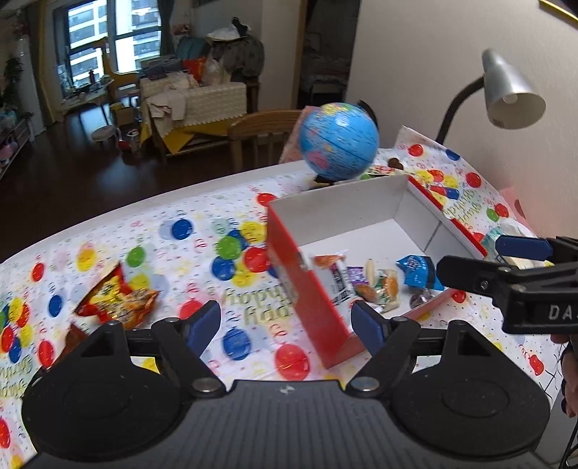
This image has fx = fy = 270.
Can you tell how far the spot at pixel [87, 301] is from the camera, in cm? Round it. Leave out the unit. 28
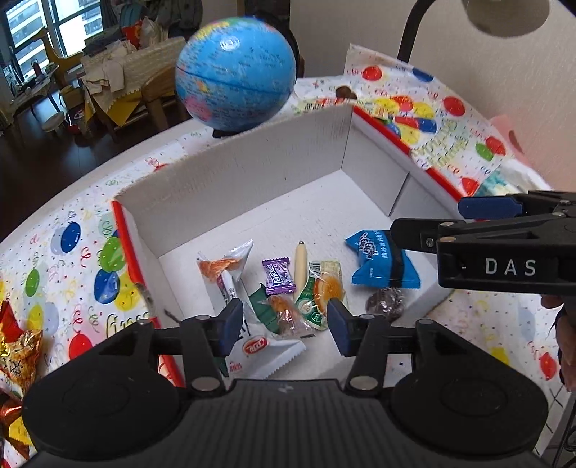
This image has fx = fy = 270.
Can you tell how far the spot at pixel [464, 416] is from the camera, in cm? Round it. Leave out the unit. 4
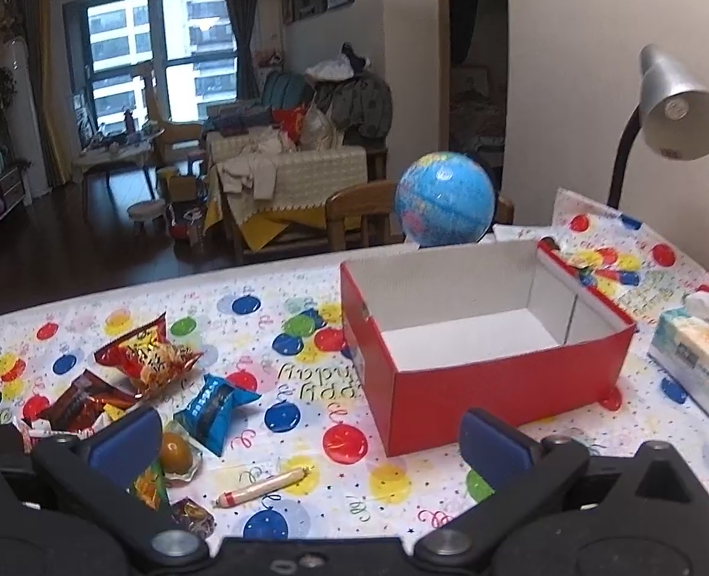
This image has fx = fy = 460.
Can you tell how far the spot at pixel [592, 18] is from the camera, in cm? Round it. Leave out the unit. 85
